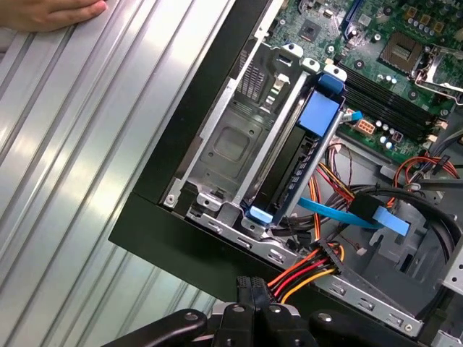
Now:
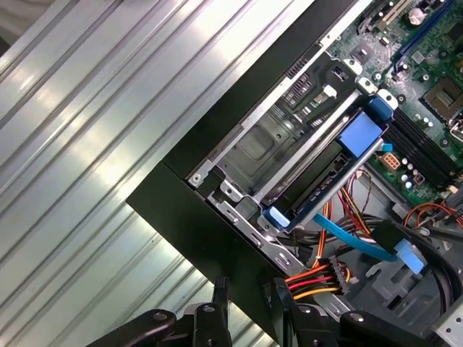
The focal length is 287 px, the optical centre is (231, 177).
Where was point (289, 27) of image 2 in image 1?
[220, 30]
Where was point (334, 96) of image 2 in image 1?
[288, 81]
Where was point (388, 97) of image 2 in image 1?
[336, 71]
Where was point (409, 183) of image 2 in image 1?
[389, 144]
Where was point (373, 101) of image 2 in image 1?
[322, 78]
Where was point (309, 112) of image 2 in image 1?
[273, 101]
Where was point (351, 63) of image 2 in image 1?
[291, 47]
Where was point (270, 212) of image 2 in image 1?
[251, 212]
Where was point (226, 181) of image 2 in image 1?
[201, 193]
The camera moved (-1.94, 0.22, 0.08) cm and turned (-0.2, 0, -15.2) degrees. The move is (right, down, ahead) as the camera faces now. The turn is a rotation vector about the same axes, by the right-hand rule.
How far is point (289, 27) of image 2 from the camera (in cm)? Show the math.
In image 1: (220, 30)
Lens distortion: small
Corrected for the turn = (220, 30) rotated by (0.2, 0, 15.2) degrees = (259, 31)
Disparity in x = 259 - 289 = -30 px
Pixels from centre = 259 - 231 = 28 px
Depth = (focal length * move right - pixels from centre * move ahead) / disparity = (287 * (-1.94) - 28 * 0.08) / (-30) = (-556.78 - 2.24) / (-30) = -559.02 / (-30) = 18.6 cm
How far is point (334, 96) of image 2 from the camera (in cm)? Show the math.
In image 1: (288, 81)
Lens distortion: small
Corrected for the turn = (288, 81) rotated by (0.2, 0, 15.2) degrees = (311, 98)
Disparity in x = 311 - 334 = -23 px
Pixels from centre = 311 - 231 = 80 px
Depth = (focal length * move right - pixels from centre * move ahead) / disparity = (287 * (-1.94) - 80 * 0.08) / (-23) = (-556.78 - 6.4) / (-23) = -563.18 / (-23) = 24.5 cm
